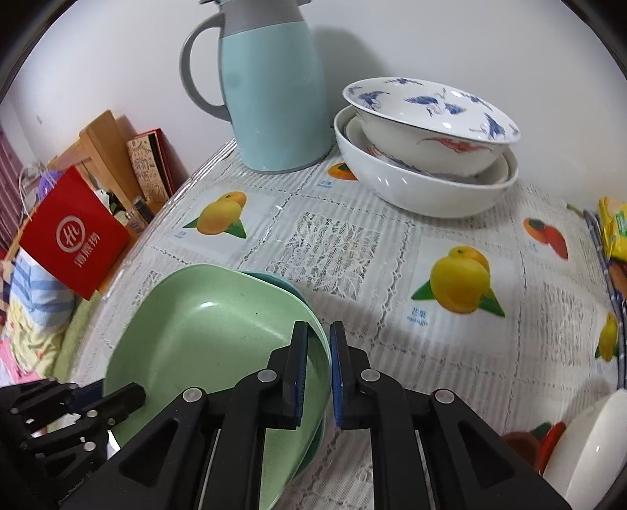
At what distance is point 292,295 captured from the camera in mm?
139

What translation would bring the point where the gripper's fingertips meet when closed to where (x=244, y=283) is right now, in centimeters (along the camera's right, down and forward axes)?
(-5.0, -2.6, 2.6)

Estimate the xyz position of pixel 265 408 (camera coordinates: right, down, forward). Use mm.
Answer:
(-17, 44, 65)

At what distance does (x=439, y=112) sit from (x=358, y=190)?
0.514ft

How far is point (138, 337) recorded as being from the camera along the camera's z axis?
0.134 m

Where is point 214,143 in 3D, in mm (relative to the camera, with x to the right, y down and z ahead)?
(-224, -267, 437)

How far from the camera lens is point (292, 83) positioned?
0.629 ft

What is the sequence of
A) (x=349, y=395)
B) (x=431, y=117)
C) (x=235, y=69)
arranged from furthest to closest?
(x=431, y=117), (x=235, y=69), (x=349, y=395)

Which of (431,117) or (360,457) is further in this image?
(431,117)

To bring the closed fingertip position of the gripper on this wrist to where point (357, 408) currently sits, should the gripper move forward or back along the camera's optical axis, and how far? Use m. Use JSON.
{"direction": "back", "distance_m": 0.063}

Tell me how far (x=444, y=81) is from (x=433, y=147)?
0.618ft

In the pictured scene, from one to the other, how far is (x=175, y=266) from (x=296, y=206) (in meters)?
0.136

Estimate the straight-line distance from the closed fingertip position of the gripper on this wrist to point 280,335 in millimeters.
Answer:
35

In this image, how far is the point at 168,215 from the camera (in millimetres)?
257

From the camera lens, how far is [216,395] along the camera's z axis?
70 millimetres

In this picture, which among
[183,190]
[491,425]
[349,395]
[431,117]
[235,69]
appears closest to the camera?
[349,395]

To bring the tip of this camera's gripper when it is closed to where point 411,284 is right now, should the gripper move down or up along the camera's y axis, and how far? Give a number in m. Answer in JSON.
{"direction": "up", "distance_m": 0.023}

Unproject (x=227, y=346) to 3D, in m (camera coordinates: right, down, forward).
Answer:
(-0.062, 0.054, 0.152)

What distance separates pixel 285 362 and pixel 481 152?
0.624ft

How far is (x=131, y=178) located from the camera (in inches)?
20.62

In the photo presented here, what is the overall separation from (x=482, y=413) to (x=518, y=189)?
0.956ft

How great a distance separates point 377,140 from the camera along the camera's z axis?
0.182 meters

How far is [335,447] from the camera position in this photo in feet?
0.406

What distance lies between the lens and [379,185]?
19.0cm

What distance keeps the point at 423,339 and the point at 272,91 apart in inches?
10.29

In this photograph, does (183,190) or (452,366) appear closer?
(452,366)
